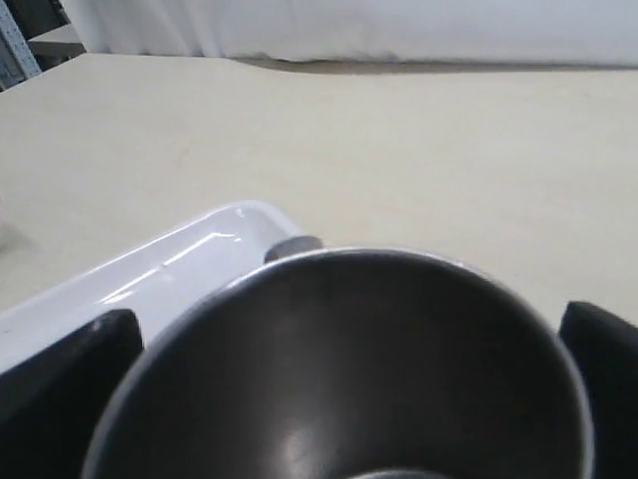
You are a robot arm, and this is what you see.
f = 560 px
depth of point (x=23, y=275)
About 0.33 metres.

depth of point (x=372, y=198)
About 0.30 metres.

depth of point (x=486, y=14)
About 0.38 metres.

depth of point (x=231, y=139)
About 0.41 metres.

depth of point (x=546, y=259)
About 0.23 metres.

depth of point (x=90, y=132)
About 0.50 metres.

